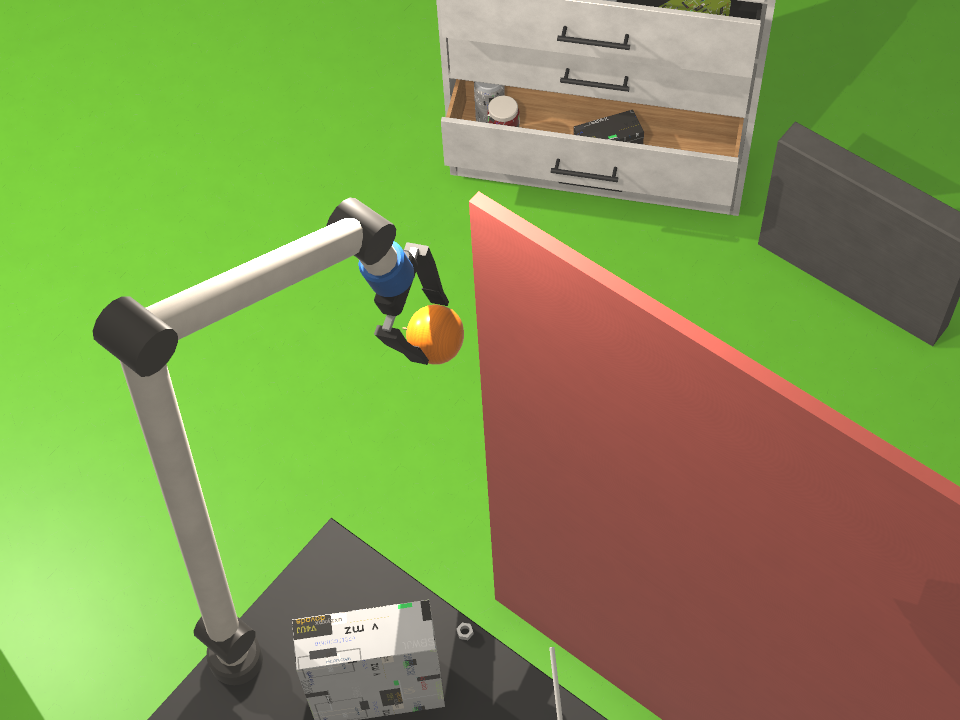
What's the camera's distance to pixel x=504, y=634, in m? 3.14 metres
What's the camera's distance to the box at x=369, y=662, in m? 1.92 metres
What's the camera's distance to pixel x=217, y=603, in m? 1.94 metres
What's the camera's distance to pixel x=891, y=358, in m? 3.43 metres
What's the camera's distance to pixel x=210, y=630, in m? 2.00 metres
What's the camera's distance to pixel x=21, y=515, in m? 3.31 metres
